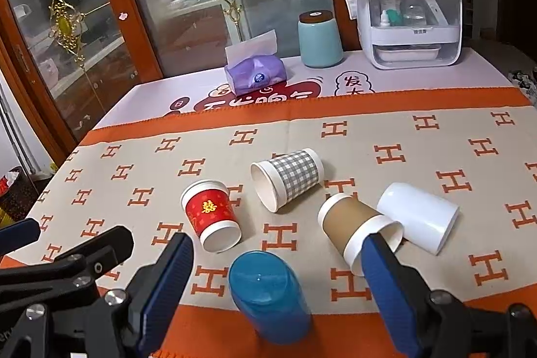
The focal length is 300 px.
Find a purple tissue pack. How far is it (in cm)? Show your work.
Pixel: (264, 70)
Edge pixels: (228, 81), (283, 63)
Size in the image = √((283 - 228)² + (81 - 63)²) = 58 px
True size ≈ 14.0 cm
Distance = focal length · true size / size in the image = 300 · 14.0 / 58 = 72.4 cm
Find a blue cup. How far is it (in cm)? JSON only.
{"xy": [266, 292], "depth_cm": 22.1}
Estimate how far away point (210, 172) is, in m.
0.506
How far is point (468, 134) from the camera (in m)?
0.447
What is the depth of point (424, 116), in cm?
50.9
